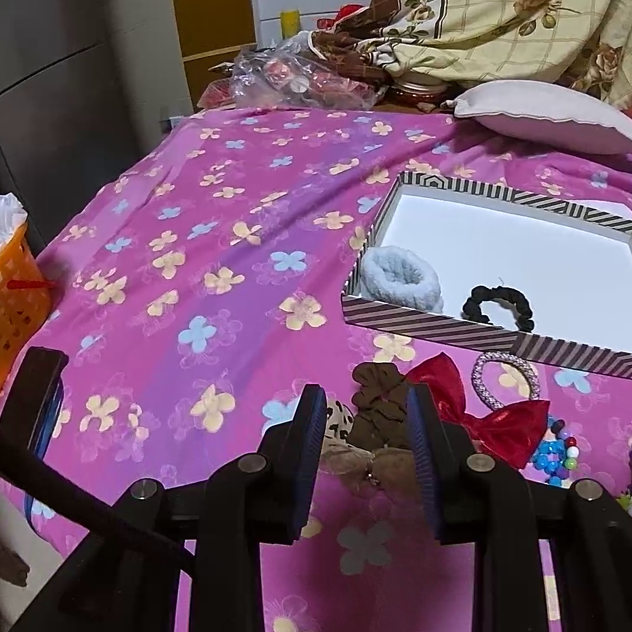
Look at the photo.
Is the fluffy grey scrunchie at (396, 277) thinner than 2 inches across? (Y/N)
N
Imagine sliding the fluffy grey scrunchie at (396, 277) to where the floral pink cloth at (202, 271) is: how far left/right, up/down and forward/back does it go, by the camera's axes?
Left 8.0 inches / up 0.4 inches / forward 2.1 inches
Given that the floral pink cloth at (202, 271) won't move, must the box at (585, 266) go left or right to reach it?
Left
